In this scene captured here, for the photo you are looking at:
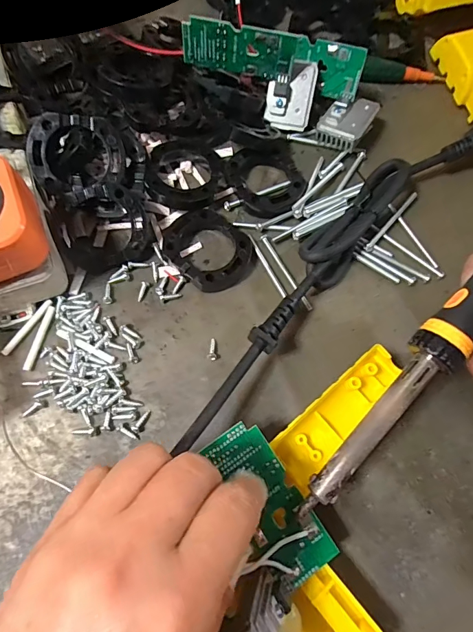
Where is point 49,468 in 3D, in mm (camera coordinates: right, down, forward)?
(-106, 87, 218)

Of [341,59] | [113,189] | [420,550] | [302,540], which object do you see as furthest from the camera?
[341,59]

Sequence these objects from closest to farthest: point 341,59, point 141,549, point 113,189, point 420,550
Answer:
point 141,549 → point 420,550 → point 113,189 → point 341,59

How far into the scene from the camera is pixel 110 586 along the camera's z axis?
107mm

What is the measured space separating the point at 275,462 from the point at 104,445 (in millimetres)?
101

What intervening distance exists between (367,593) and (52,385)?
0.685ft

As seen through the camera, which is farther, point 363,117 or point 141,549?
point 363,117

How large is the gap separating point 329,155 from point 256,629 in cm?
29.5

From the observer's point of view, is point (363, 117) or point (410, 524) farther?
point (363, 117)

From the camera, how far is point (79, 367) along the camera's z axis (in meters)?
0.23

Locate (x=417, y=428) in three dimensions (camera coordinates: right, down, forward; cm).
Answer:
(10.9, 6.8, 23.1)

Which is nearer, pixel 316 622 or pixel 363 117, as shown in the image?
pixel 316 622

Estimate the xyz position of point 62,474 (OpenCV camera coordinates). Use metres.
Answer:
(-0.099, 0.090, 0.218)

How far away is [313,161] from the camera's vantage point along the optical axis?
0.972 feet

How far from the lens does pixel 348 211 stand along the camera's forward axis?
264mm

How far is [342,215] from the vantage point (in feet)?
0.87

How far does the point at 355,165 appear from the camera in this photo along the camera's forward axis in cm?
29.2

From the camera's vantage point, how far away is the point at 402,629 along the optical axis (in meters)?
0.20

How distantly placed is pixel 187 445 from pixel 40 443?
0.314ft

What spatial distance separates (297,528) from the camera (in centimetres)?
18.6

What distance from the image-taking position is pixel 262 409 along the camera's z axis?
23.2 centimetres

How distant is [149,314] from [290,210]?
0.12 m

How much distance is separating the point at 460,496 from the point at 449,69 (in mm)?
320
